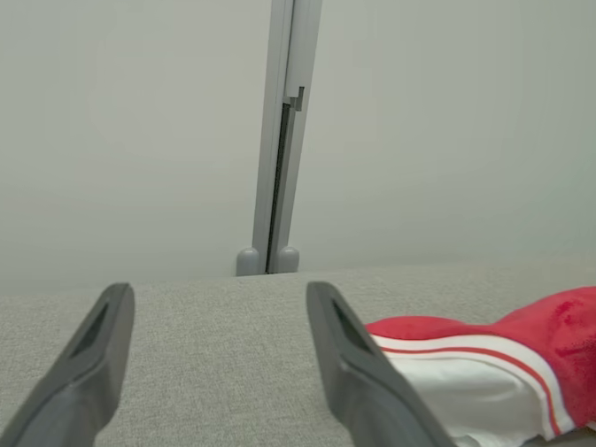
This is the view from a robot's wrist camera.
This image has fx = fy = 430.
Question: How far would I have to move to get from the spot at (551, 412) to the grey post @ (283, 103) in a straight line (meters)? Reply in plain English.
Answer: 0.562 m

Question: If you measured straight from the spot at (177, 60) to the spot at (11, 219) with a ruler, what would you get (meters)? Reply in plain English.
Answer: The distance is about 0.336 m.

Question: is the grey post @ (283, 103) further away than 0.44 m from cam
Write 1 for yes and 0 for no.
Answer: 1

